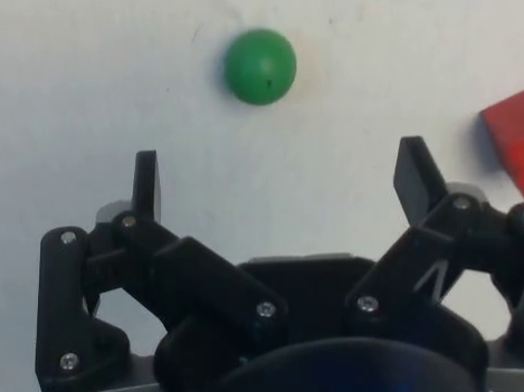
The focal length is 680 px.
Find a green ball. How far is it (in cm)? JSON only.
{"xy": [259, 66], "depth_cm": 39.0}
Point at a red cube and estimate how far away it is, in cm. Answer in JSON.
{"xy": [523, 143], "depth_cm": 39.9}
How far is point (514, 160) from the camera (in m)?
0.406
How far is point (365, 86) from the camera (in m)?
0.433
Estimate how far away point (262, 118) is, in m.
0.449
